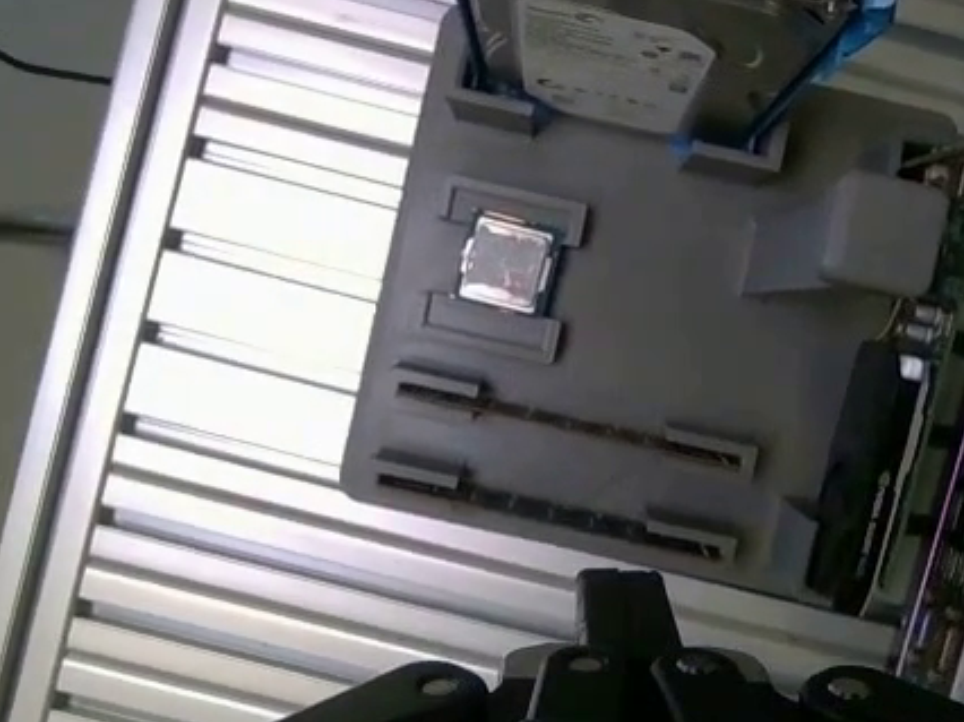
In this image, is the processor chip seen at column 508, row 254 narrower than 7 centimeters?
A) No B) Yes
B
